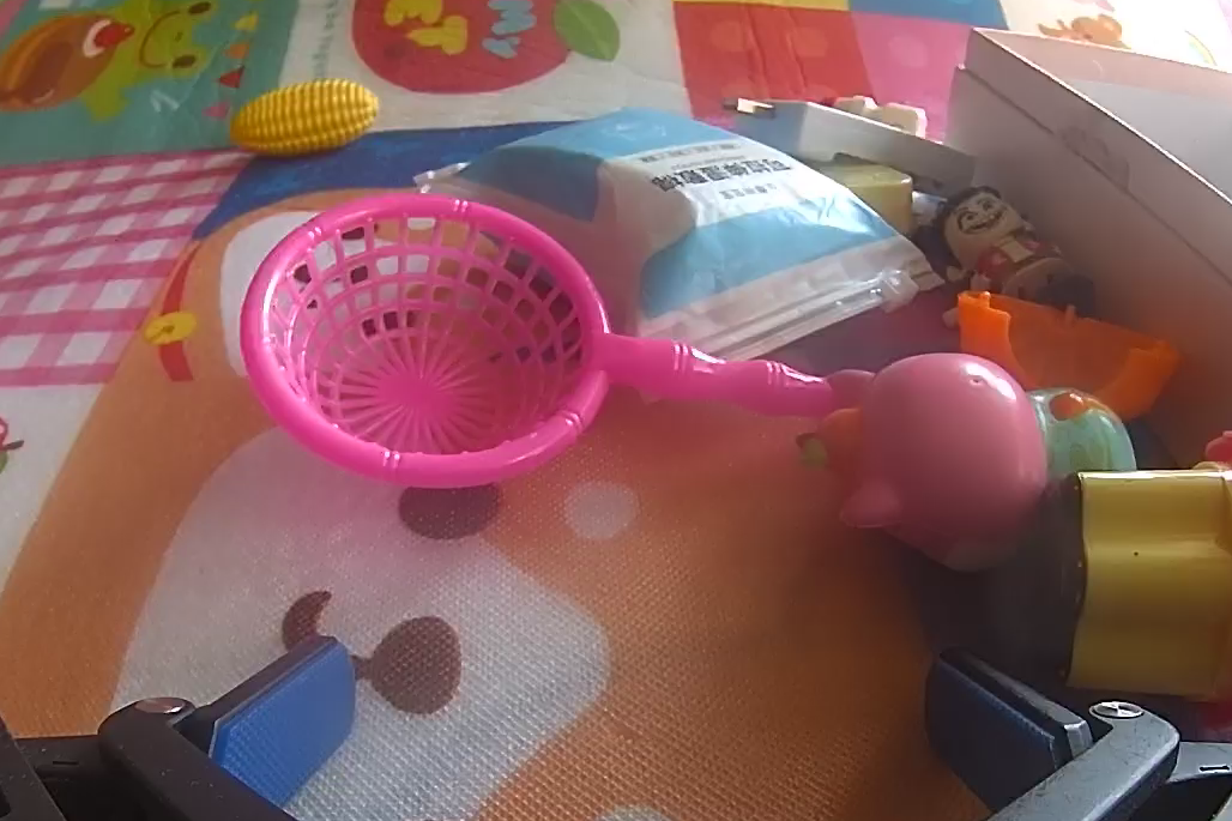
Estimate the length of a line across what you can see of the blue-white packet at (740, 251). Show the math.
Real span ≈ 13.4 cm
Edge pixels: (468, 161), (898, 304)
Apparent span = √((898 - 468)² + (304 - 161)²) = 453 px
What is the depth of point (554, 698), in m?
0.160
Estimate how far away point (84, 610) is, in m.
0.169
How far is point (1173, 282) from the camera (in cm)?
20.4
